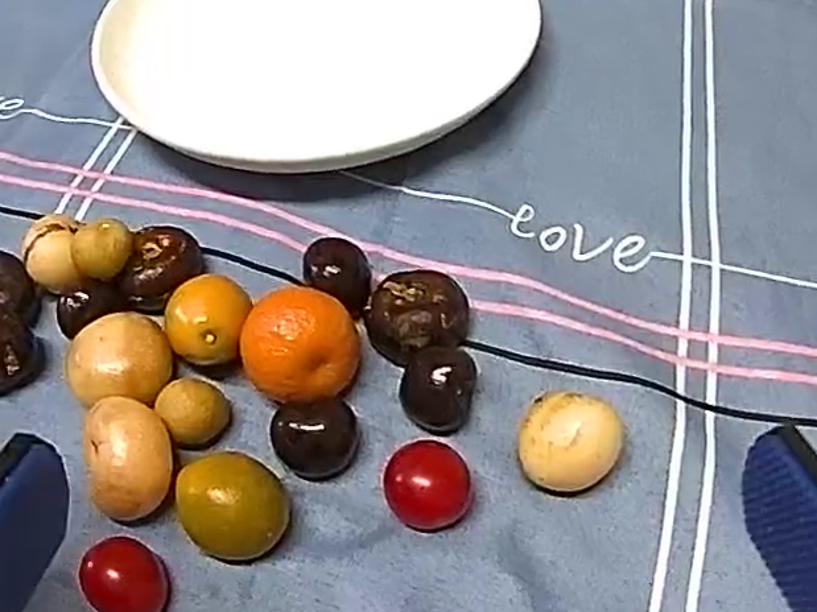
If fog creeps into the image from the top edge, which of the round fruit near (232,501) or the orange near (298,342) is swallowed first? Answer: The orange
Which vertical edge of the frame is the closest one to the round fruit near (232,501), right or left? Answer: Left
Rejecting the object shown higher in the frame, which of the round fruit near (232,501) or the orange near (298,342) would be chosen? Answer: The round fruit
